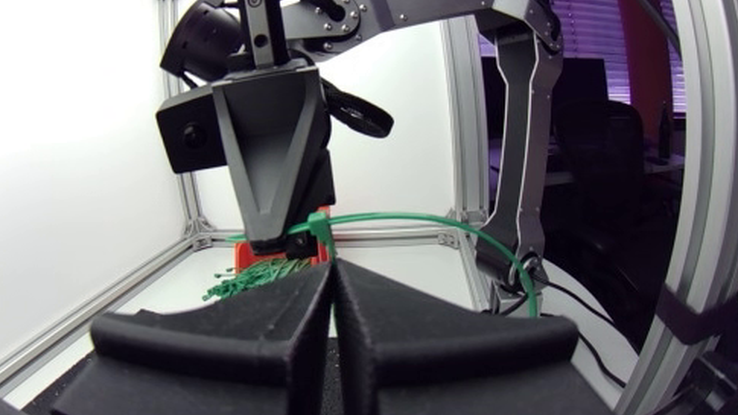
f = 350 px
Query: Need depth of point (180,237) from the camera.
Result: 84.7 cm
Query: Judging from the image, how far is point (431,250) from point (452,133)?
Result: 26.4 cm
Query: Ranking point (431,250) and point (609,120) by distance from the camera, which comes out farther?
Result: point (609,120)
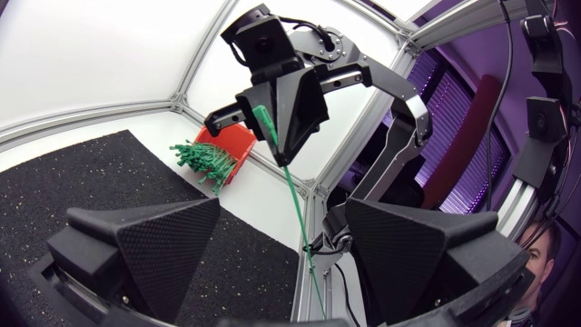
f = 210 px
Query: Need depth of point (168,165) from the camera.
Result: 49.0 cm
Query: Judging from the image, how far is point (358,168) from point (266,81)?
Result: 179.6 cm
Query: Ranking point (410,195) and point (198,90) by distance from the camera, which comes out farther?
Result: point (410,195)
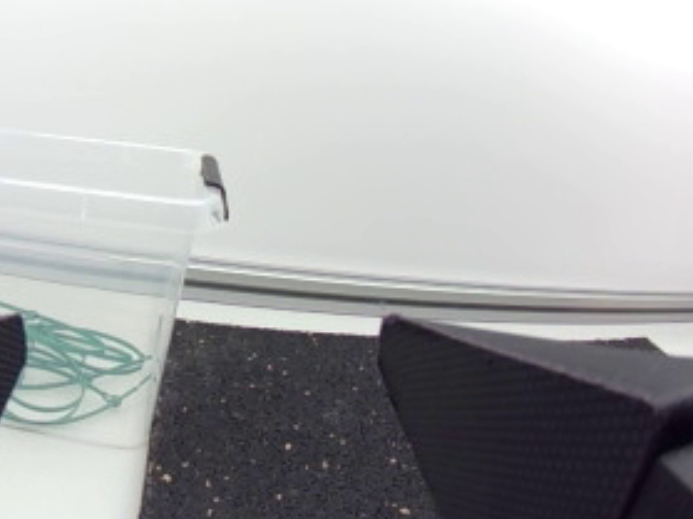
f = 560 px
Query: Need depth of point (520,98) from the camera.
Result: 66.4 cm
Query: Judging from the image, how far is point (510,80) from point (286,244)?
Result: 33.9 cm
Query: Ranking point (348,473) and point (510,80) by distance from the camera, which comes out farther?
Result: point (510,80)
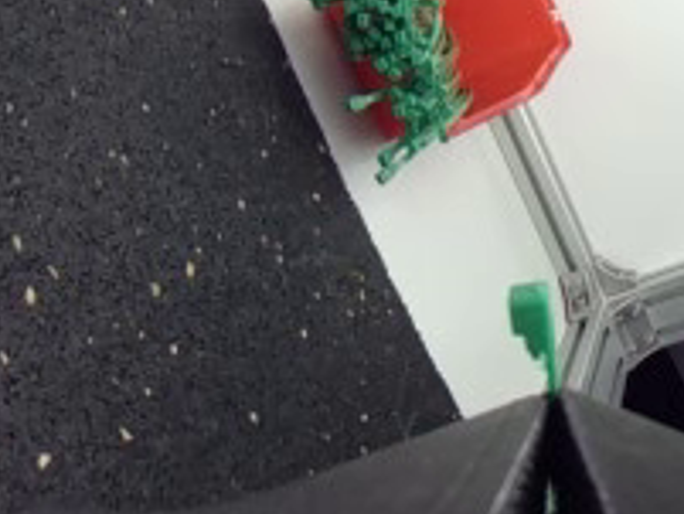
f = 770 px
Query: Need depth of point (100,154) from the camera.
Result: 32.3 cm
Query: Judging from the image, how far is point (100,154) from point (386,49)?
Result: 19.5 cm
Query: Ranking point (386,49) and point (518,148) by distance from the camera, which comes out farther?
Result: point (518,148)
